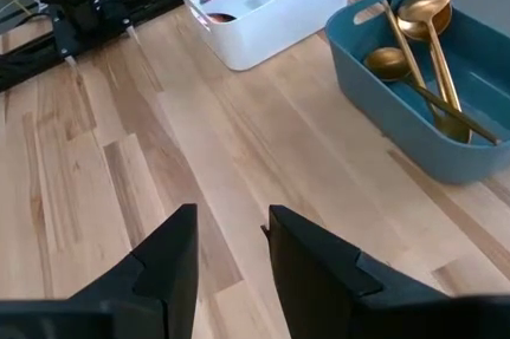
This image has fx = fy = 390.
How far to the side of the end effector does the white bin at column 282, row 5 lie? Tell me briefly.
8.2 cm right.
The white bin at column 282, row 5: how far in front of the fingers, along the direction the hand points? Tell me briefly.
The white bin at column 282, row 5 is 37.9 cm ahead.
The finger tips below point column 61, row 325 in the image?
No.
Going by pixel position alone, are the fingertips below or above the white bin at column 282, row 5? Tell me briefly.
The fingertips appear below the white bin at column 282, row 5 in the camera image.
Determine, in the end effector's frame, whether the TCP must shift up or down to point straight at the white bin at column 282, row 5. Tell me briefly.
Shift up.
